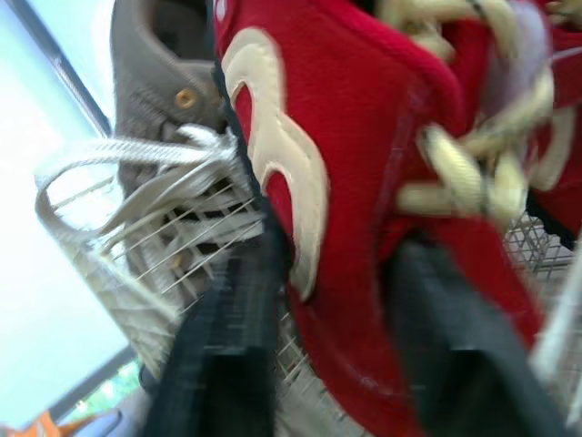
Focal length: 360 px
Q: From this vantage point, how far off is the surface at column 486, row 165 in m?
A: 0.068
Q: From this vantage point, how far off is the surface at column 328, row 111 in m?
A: 0.070
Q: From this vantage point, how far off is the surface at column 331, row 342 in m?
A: 0.092
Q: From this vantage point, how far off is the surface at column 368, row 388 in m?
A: 0.093
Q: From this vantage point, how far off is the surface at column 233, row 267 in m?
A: 0.072
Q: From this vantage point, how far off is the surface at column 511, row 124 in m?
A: 0.067
